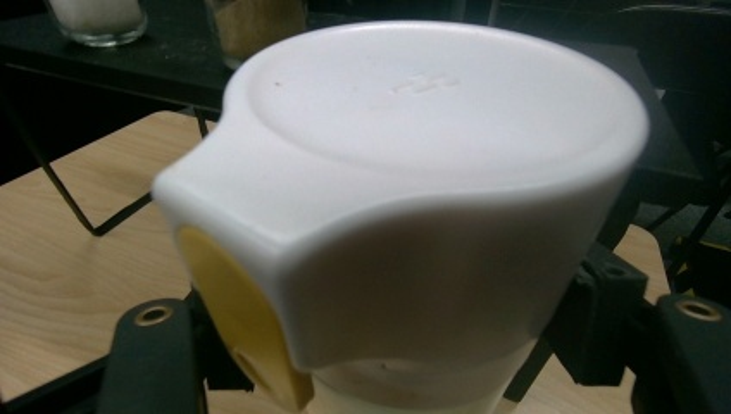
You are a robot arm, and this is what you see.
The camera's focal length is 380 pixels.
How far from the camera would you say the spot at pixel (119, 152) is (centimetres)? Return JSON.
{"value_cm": 52.6}
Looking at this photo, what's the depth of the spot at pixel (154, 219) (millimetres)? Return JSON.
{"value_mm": 427}
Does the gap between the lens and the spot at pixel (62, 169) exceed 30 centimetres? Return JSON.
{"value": true}
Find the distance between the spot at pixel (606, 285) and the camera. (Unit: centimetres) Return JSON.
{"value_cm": 7.0}
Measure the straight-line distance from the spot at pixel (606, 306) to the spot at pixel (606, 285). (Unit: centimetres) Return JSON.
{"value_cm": 0.4}
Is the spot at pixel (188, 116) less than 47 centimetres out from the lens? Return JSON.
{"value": false}
